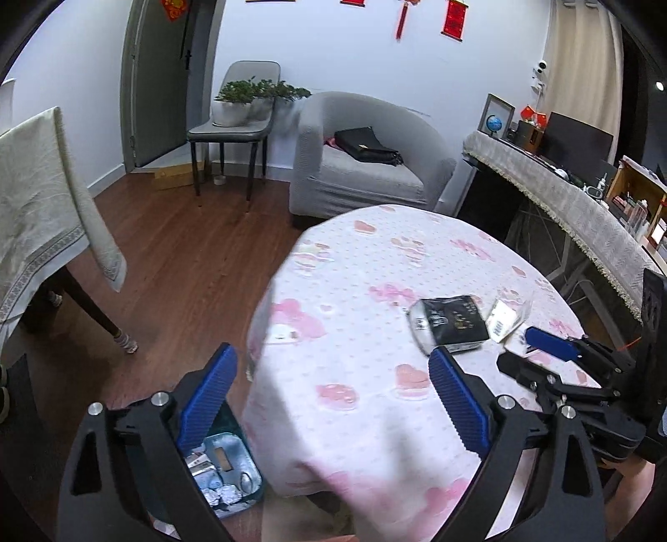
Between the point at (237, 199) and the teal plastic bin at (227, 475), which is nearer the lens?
The teal plastic bin at (227, 475).
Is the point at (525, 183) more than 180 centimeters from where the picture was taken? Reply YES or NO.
NO.
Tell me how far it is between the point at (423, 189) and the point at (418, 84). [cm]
About 79.3 centimeters.
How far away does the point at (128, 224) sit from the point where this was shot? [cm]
About 103.8 centimeters.
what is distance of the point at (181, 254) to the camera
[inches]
About 37.8 inches.
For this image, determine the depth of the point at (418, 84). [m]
About 1.159 meters.
